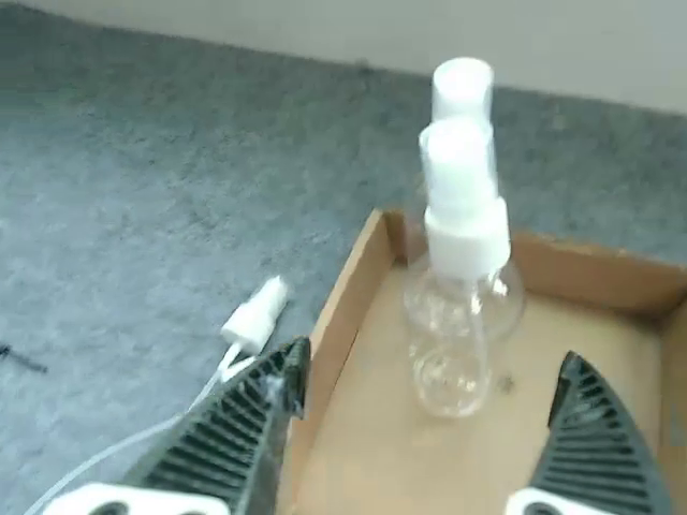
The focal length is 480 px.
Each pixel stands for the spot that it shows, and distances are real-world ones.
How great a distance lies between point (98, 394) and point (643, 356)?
0.890 feet

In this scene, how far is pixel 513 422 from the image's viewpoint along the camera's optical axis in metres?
0.218

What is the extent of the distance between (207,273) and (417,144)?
165 millimetres

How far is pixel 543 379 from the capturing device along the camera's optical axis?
227 mm

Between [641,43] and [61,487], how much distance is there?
0.407 m

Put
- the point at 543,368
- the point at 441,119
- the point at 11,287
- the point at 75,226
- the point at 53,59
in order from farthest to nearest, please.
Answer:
the point at 53,59, the point at 75,226, the point at 11,287, the point at 543,368, the point at 441,119

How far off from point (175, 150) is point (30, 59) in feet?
0.805

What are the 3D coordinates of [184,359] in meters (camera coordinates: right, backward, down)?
(-0.091, -0.258, 0.054)

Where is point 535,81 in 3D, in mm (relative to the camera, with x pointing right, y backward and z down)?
(130, -353, -129)

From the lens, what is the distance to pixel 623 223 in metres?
0.276

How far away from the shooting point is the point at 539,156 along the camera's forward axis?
1.036 feet

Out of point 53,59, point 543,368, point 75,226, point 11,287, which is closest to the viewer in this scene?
point 543,368

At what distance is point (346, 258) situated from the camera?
0.285 m

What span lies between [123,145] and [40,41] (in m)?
0.234

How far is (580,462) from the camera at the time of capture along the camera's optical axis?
0.082 m

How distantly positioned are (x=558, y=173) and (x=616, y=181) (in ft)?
0.109

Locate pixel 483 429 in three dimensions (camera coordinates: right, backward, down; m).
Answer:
(0.057, -0.217, 0.077)

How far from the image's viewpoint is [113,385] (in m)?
0.255

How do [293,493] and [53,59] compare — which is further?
[53,59]

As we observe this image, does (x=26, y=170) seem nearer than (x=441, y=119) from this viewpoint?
No

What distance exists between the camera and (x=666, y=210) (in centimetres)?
27.8

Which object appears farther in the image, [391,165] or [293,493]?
[391,165]

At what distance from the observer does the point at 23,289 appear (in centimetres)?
30.1
